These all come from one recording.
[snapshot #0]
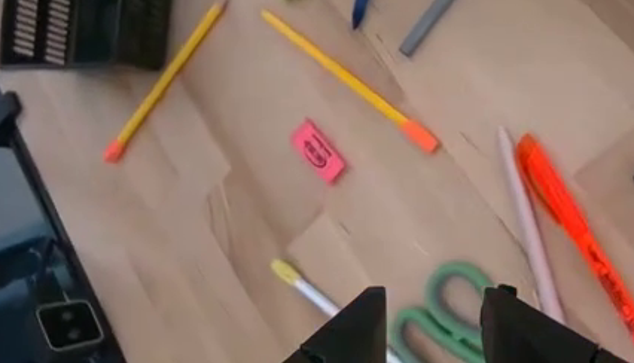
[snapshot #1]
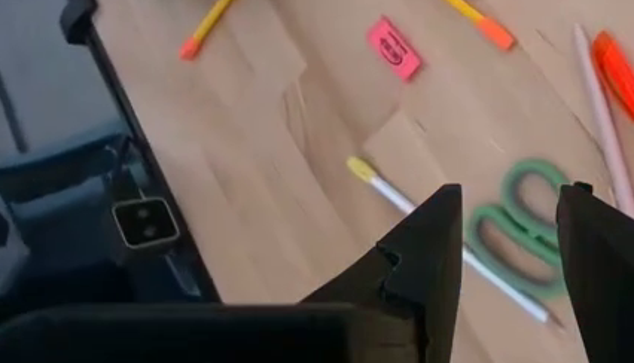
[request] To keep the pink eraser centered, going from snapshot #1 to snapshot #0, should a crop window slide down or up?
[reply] down
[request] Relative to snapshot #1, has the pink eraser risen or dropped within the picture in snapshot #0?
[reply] dropped
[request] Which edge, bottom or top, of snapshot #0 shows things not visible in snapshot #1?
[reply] top
